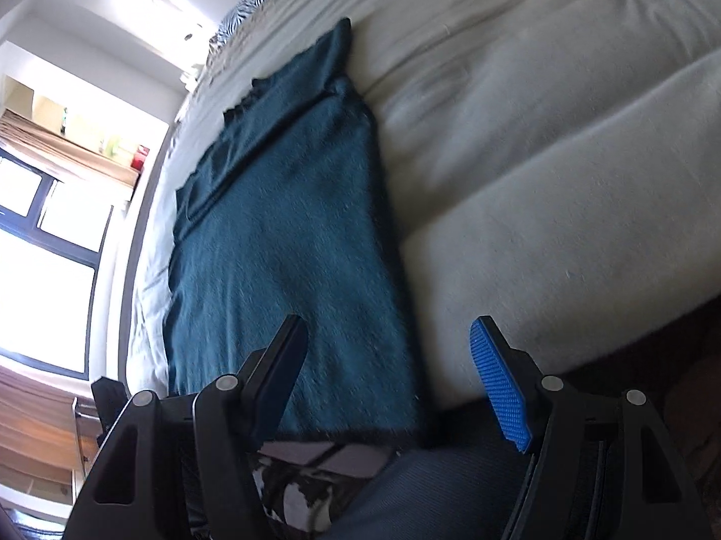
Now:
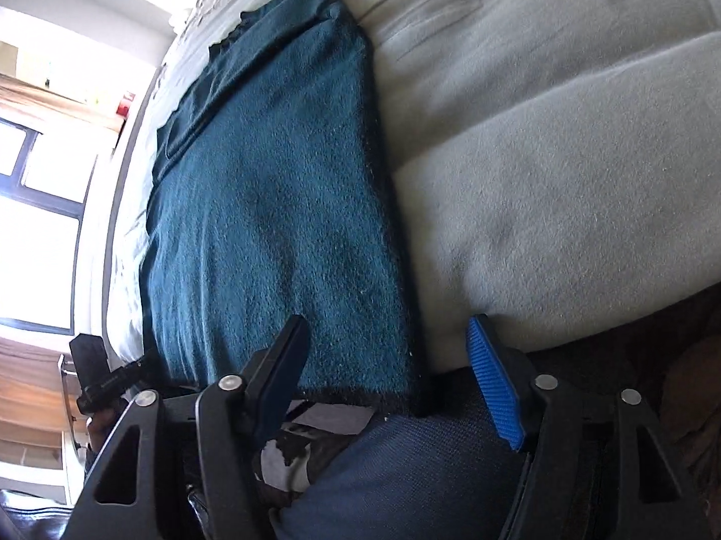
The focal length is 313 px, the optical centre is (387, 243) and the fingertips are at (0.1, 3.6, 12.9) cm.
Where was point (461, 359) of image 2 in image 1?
[463, 396]
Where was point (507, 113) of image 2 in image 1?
[493, 187]
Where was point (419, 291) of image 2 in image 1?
[423, 345]
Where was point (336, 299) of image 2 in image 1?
[355, 354]
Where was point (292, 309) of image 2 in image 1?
[317, 362]
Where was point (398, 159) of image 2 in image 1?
[404, 233]
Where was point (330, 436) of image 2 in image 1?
[351, 480]
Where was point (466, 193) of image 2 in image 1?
[460, 262]
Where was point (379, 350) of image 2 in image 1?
[391, 395]
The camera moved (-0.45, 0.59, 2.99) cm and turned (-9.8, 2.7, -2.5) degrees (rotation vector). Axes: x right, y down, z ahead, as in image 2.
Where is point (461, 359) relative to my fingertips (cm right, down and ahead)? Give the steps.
In image 1: (463, 396)
Lens distortion: too large to triangulate
Depth ≈ 12.8 cm
Right of the camera ≈ 3.2 cm
Down from the camera ≈ 5.1 cm
Offset = (right, down, depth) - fingertips = (3.2, 5.1, 12.8) - (0.1, 3.6, 12.9) = (3.1, 1.5, -0.1) cm
Would closing now pinch that exact spot? maybe
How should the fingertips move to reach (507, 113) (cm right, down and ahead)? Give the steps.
In image 1: (493, 187)
Lens distortion: too large to triangulate
Depth ≈ 14.8 cm
Right of the camera ≈ 6.4 cm
Down from the camera ≈ -6.9 cm
Offset = (right, down, depth) - fingertips = (6.4, -6.9, 14.8) - (0.1, 3.6, 12.9) = (6.3, -10.5, 1.9) cm
Would closing now pinch that exact spot? no
